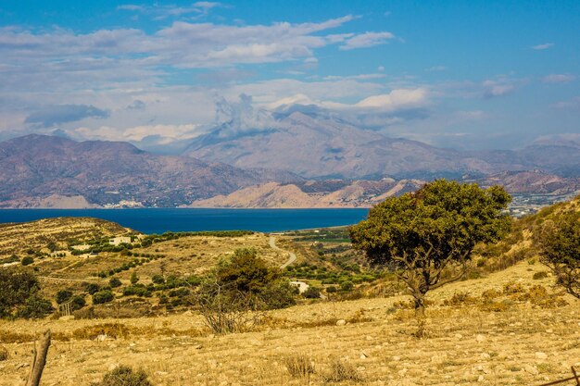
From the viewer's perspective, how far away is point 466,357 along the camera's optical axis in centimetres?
1459

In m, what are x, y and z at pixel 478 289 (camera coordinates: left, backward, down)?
(-11.30, -31.70, 5.78)

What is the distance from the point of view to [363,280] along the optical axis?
216ft

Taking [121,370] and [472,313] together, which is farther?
[472,313]

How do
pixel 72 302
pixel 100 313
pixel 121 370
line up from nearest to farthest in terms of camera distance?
pixel 121 370 → pixel 100 313 → pixel 72 302

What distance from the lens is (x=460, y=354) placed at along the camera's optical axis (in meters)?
15.1

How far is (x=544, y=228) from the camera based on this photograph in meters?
41.2

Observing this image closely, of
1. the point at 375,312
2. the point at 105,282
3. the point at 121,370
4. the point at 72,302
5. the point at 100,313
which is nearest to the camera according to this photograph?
the point at 121,370

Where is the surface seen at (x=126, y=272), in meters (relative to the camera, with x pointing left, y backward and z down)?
(24.01, -77.62, 11.70)

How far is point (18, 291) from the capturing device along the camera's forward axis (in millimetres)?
43219

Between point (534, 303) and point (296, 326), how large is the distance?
11.0 m

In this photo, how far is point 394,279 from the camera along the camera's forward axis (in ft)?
151

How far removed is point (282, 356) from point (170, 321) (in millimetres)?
15559

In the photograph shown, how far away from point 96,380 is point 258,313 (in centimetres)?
1860

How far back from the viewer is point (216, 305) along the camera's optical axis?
2795cm

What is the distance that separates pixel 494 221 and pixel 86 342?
20259 mm

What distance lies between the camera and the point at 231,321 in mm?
24016

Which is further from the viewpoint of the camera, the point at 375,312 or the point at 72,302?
the point at 72,302

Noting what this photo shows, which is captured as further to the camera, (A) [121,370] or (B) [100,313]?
(B) [100,313]

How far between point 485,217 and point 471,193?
148 cm

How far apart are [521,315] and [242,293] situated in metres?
19.9

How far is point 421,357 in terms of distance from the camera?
15023 mm

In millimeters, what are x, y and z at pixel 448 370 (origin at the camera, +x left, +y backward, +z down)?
(-4024, -13391, 4505)
